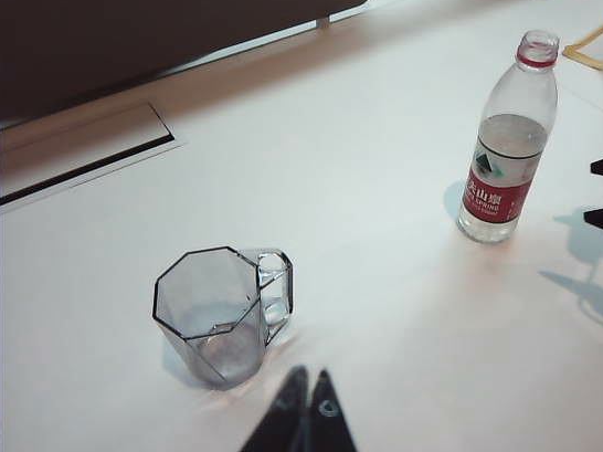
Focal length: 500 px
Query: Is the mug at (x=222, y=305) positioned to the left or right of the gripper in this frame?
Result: Looks like left.
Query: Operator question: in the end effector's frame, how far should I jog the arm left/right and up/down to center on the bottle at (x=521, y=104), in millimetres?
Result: Move the gripper 144 mm right and 67 mm down.
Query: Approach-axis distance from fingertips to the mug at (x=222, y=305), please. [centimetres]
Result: It's 28.2 cm.
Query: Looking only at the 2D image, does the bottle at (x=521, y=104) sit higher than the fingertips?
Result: Yes.
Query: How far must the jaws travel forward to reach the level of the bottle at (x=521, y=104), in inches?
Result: Looks like 13.7 in.
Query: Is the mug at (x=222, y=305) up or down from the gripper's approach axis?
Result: In the tool frame, pointing straight at the mug at (x=222, y=305) requires the gripper to move down.
